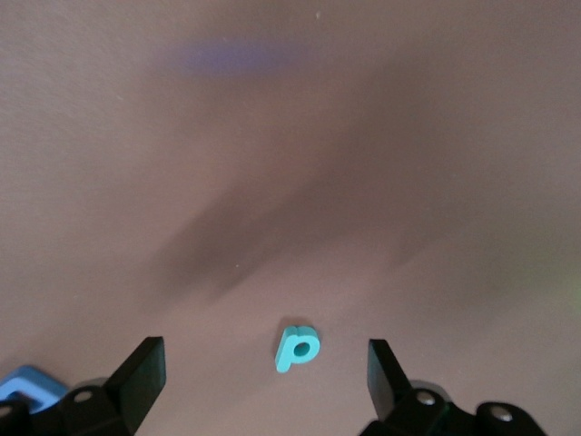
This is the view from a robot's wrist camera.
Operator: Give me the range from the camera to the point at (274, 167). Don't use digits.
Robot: one hundred seventy-three millimetres
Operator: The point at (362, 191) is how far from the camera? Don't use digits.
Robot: one hundred eighty-nine millimetres
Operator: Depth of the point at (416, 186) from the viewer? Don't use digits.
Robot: one hundred ninety-five millimetres
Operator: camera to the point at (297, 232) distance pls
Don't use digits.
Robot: one hundred ninety-two millimetres
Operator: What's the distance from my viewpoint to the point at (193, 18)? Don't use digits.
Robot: one hundred forty millimetres
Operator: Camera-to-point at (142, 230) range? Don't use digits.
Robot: one hundred seventy-three millimetres
